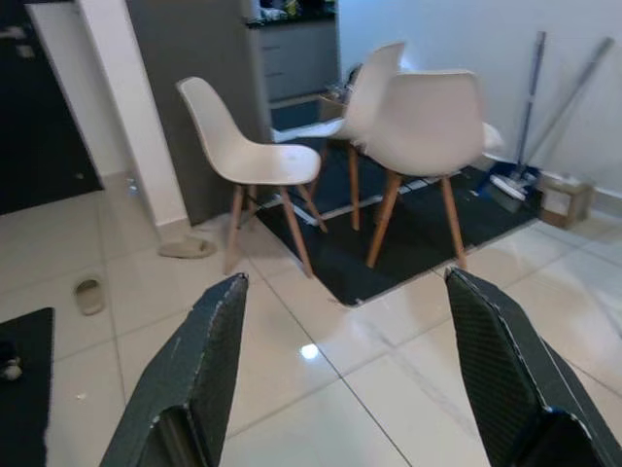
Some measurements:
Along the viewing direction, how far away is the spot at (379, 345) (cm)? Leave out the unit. 108.6
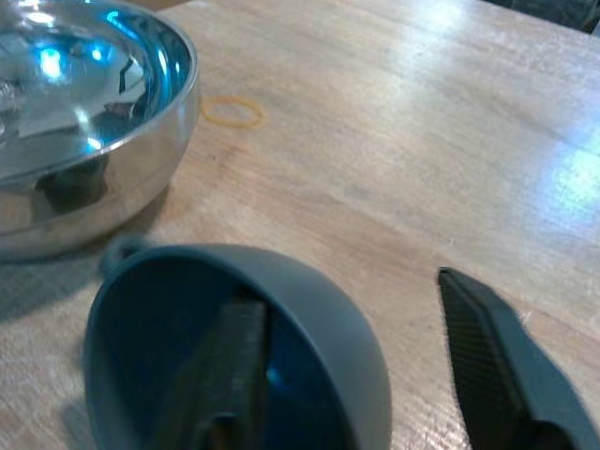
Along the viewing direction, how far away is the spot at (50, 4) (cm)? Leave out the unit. 23.8
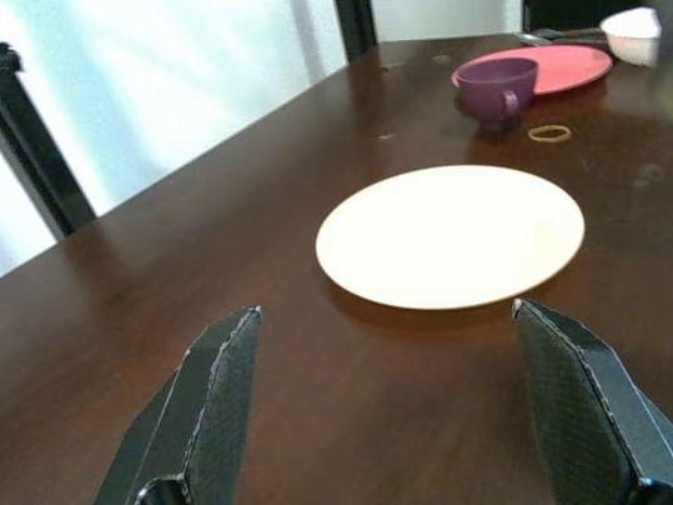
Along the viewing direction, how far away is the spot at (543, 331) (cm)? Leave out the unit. 9.7
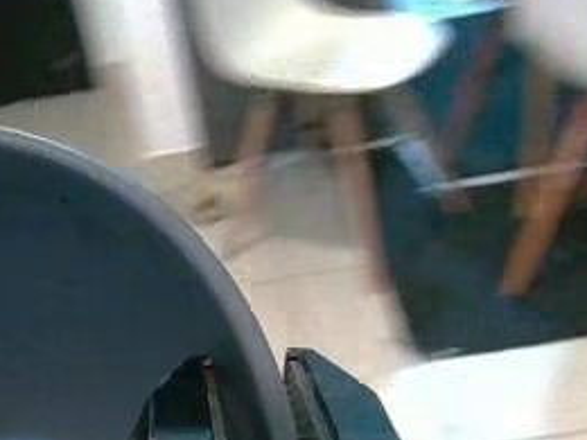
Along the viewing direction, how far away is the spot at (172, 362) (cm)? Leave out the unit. 10.3
